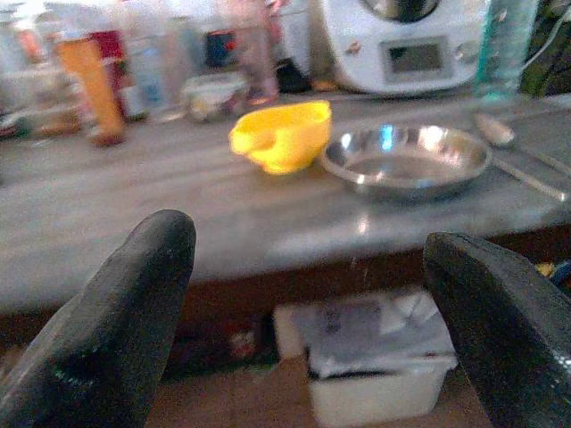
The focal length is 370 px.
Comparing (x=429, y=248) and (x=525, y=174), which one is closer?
(x=429, y=248)

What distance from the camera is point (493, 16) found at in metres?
0.556

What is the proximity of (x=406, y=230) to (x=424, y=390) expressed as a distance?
695 mm

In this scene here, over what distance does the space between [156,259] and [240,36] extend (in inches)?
27.48

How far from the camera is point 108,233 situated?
0.343 m

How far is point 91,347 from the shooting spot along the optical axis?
0.056 meters

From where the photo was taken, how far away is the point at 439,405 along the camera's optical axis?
90.0 cm

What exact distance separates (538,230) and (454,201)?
69 millimetres

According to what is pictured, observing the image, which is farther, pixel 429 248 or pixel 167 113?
pixel 167 113

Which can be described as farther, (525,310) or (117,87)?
(117,87)

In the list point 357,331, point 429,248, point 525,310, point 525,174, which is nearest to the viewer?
point 525,310

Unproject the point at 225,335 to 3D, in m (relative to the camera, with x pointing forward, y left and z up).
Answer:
(1.006, 0.174, -0.338)

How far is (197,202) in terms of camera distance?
378 mm

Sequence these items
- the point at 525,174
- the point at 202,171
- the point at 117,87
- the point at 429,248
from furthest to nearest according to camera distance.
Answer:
1. the point at 117,87
2. the point at 202,171
3. the point at 525,174
4. the point at 429,248

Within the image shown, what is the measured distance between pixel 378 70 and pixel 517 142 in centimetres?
29.1

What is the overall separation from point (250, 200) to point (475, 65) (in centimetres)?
51.4

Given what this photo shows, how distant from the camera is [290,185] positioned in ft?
1.276

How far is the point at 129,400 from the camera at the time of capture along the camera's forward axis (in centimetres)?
6.5

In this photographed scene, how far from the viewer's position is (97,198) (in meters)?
0.413

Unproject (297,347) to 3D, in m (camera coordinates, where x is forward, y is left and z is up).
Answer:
(0.819, -0.022, -0.302)

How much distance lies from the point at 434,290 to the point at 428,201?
24.9cm

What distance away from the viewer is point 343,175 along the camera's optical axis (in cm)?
32.4

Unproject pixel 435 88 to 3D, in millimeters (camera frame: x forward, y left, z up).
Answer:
(636, -262, 222)
